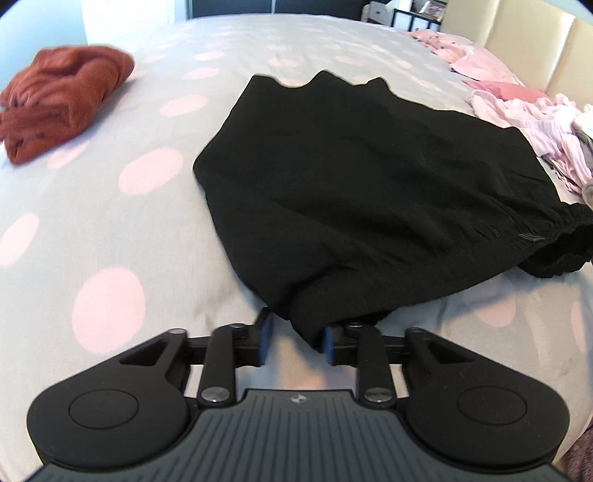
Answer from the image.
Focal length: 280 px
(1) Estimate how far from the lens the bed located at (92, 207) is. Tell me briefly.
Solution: About 21.8 centimeters from the camera.
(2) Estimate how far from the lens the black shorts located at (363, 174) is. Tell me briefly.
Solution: About 20.6 centimeters from the camera.
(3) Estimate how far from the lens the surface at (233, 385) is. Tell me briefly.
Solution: About 6.4 centimeters from the camera.
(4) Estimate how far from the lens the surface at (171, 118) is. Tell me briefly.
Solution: About 31.6 centimeters from the camera.
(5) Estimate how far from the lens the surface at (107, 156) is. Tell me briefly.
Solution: About 26.4 centimeters from the camera.
